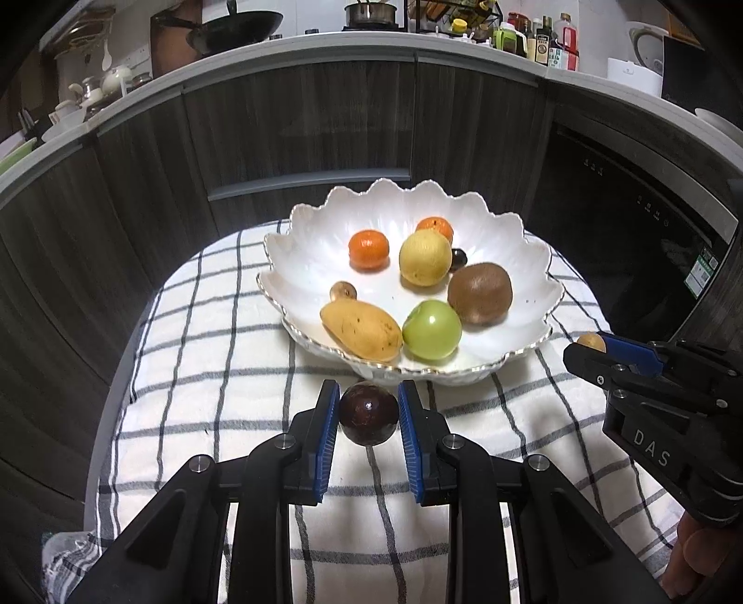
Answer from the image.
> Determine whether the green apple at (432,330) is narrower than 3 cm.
no
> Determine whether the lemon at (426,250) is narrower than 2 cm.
no
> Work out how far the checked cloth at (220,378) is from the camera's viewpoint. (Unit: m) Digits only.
0.233
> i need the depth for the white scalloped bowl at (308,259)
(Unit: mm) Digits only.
301
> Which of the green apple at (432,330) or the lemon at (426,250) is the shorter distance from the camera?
green apple
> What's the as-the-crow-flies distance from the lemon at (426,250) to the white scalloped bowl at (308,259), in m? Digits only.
0.127
